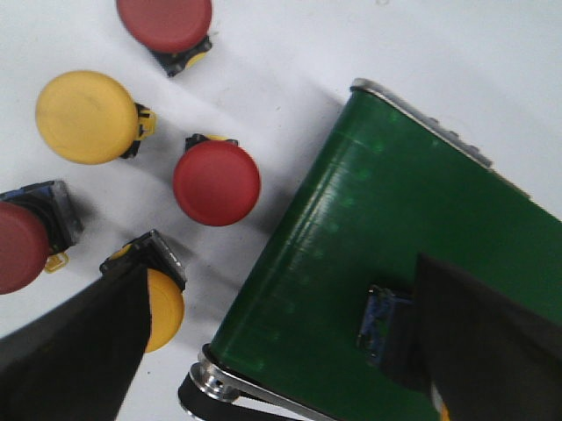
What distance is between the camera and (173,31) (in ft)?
0.583

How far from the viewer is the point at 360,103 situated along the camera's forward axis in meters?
0.208

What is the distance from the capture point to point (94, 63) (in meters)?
0.240

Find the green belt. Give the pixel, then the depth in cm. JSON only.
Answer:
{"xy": [369, 211], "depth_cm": 21.2}

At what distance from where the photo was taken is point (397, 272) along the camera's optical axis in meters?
0.220

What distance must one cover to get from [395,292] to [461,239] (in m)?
0.052

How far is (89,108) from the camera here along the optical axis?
0.173 m

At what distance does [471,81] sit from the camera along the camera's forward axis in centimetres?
29.3

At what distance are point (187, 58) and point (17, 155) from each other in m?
0.110

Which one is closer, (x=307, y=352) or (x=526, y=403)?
(x=526, y=403)

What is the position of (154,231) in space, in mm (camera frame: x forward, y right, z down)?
(251, -74, 24)

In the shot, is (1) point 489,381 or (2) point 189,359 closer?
(1) point 489,381

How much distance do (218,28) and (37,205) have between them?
13.8 cm

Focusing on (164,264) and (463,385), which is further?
(164,264)

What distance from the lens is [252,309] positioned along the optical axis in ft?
0.671

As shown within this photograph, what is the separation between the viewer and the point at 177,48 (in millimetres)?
180

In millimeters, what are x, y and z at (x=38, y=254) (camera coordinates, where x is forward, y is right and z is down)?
(175, -98, 26)
